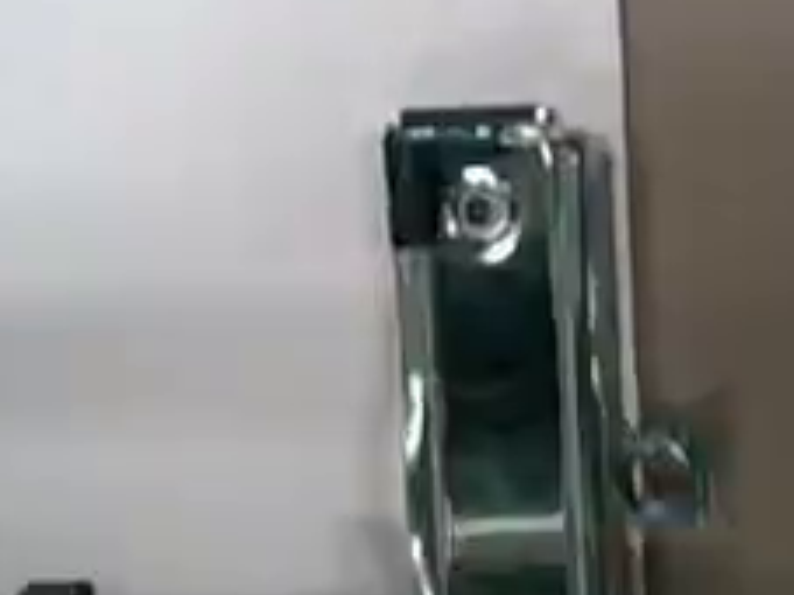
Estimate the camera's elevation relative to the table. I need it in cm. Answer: 17.2
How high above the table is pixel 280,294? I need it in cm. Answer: 0.0
